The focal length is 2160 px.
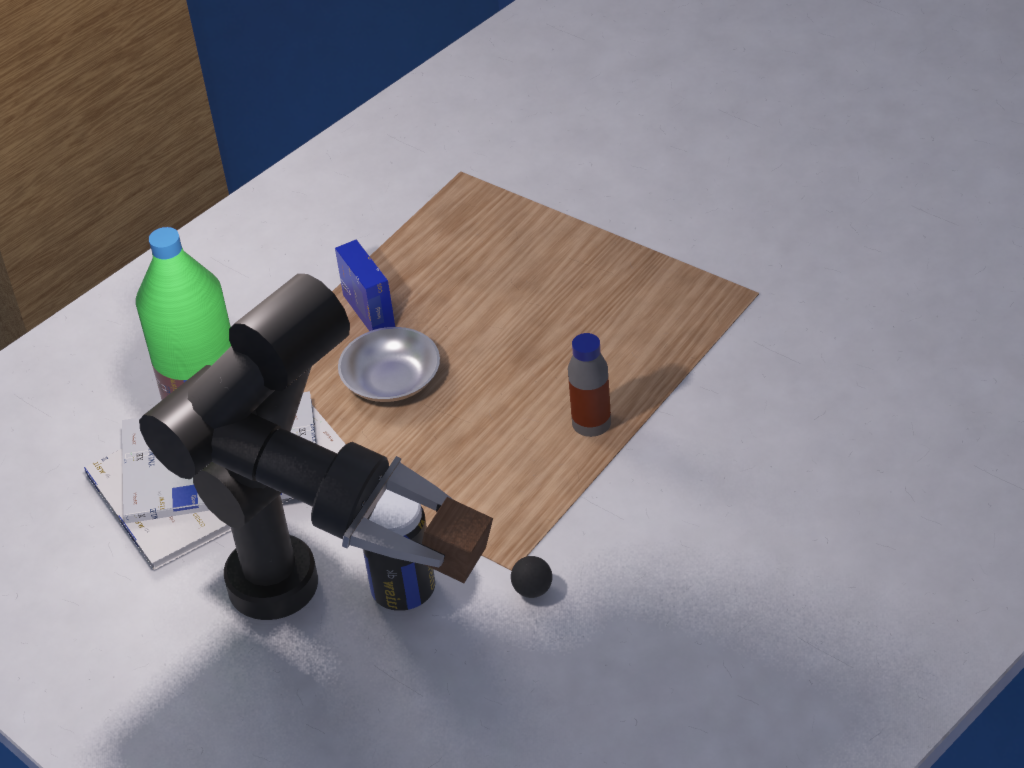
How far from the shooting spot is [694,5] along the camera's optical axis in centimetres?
290.2

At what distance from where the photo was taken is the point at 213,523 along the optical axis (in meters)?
2.291

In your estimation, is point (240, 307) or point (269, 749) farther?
point (240, 307)

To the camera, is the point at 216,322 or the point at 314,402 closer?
the point at 216,322

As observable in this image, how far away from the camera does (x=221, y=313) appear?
2.184m

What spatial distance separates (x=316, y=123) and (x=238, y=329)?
246.8cm

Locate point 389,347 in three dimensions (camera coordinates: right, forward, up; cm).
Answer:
(-14.0, 246.3, 4.2)

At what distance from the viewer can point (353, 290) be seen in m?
2.489

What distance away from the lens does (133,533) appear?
2.289 metres

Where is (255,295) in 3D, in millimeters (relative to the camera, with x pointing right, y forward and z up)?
(-304, 2560, 105)

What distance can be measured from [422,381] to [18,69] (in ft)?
3.978

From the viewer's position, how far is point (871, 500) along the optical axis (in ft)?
7.424

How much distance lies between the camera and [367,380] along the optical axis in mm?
2436

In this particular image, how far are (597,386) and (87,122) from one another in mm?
1471

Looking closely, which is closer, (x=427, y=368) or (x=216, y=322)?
(x=216, y=322)

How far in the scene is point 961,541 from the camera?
2.215m

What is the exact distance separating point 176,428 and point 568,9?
3.986 ft
